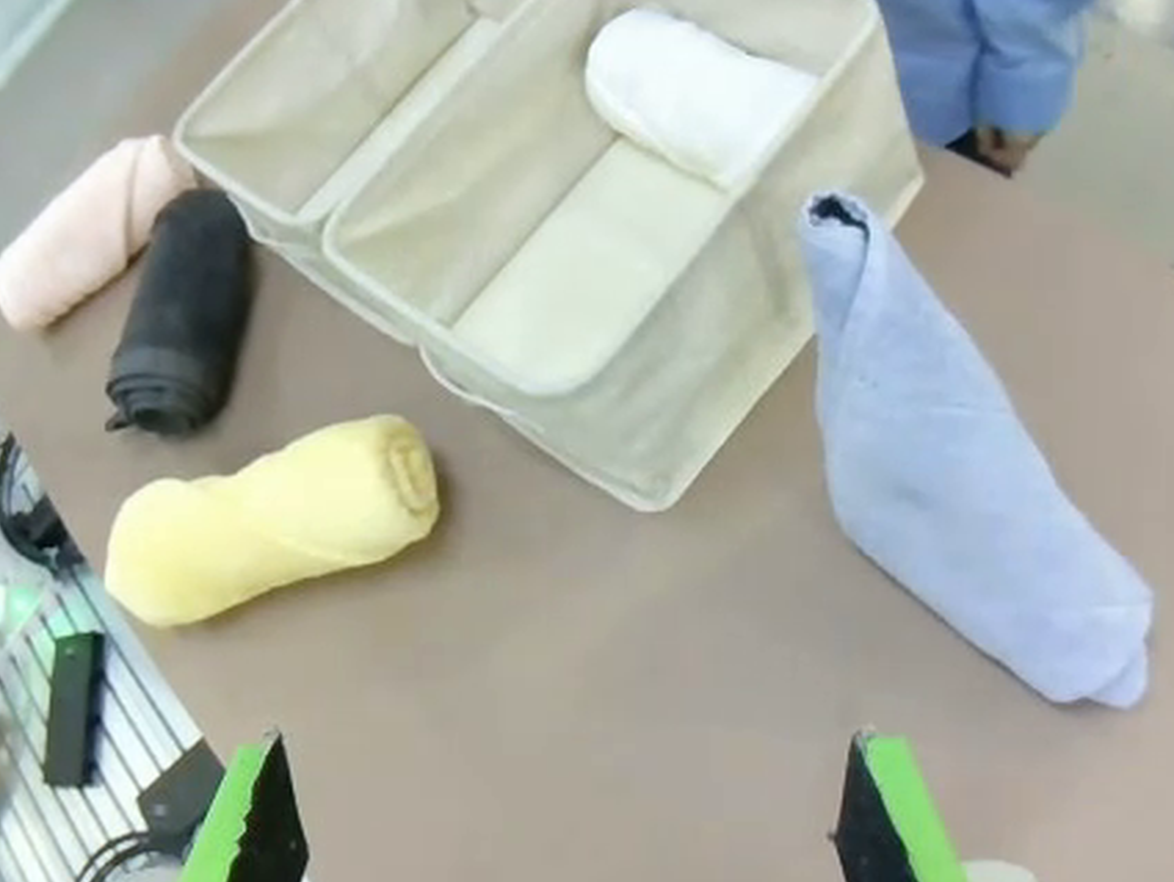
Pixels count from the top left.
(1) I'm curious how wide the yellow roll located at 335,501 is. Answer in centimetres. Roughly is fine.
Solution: about 8 cm
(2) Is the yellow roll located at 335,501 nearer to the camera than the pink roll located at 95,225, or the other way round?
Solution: the yellow roll
